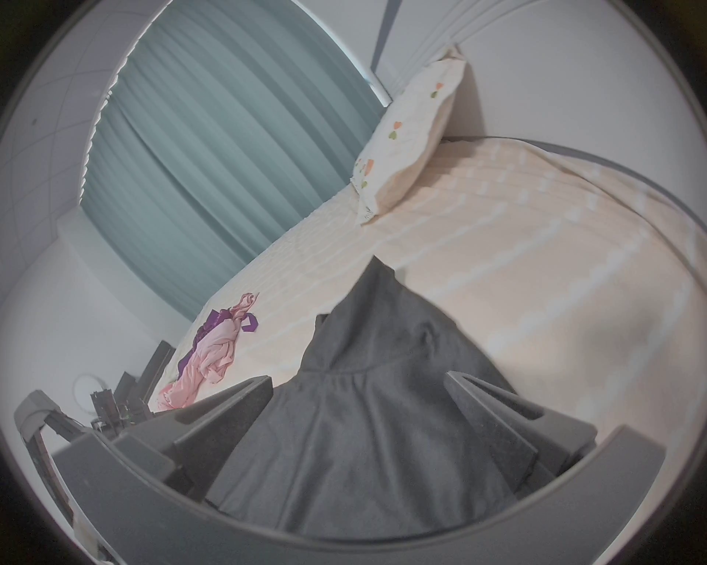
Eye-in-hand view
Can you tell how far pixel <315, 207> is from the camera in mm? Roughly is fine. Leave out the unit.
1333
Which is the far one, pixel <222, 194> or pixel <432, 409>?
pixel <222, 194>
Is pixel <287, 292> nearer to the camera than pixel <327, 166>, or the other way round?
pixel <287, 292>
